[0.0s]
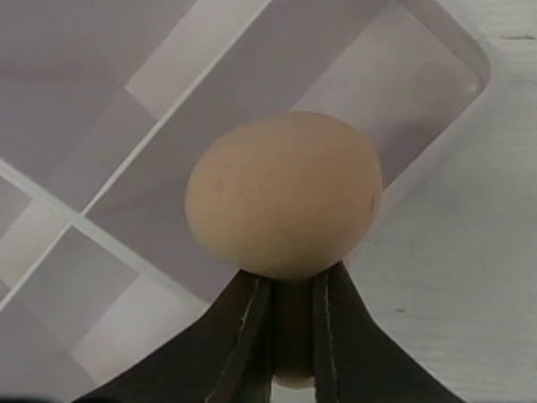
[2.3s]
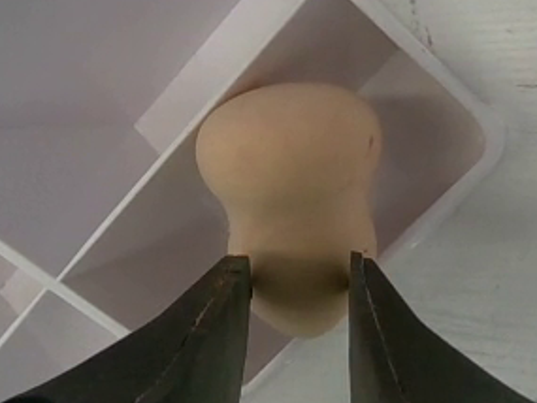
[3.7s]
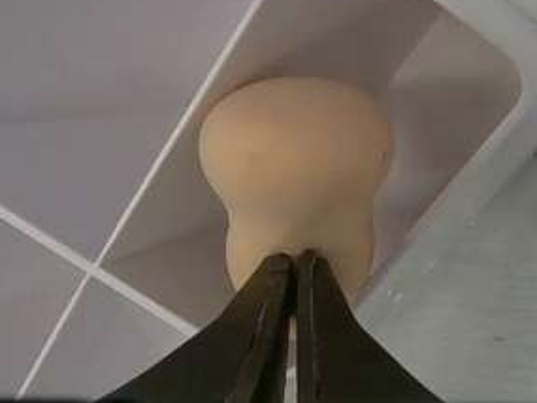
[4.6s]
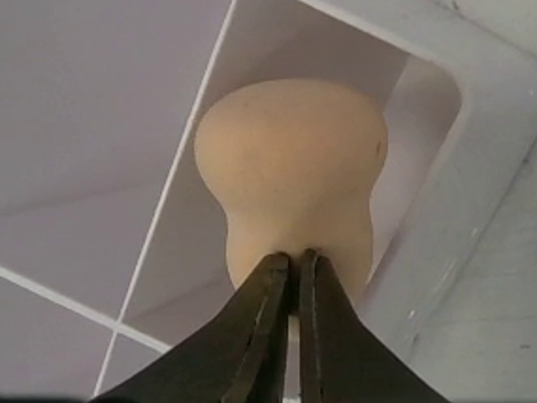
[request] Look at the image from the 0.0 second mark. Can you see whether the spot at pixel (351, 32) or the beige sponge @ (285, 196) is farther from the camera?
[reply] The spot at pixel (351, 32)
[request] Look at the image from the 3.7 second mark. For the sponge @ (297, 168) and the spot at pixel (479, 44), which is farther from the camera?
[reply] The spot at pixel (479, 44)
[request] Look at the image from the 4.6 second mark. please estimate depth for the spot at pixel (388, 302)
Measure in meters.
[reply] About 0.18 m
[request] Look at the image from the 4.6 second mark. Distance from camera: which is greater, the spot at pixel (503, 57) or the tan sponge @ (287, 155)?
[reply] The spot at pixel (503, 57)
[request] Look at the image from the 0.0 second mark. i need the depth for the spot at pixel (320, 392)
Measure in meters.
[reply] About 0.08 m
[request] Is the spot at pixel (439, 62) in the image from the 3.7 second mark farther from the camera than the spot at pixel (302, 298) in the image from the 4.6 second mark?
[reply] Yes
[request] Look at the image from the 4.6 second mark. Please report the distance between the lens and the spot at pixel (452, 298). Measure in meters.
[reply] About 0.23 m
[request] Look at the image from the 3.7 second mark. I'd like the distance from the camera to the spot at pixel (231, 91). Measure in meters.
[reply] About 0.15 m
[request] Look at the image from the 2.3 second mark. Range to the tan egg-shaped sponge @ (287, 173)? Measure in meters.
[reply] About 0.14 m
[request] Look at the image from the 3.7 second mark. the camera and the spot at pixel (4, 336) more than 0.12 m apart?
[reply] Yes
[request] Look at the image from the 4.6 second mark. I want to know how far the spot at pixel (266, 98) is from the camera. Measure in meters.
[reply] About 0.15 m
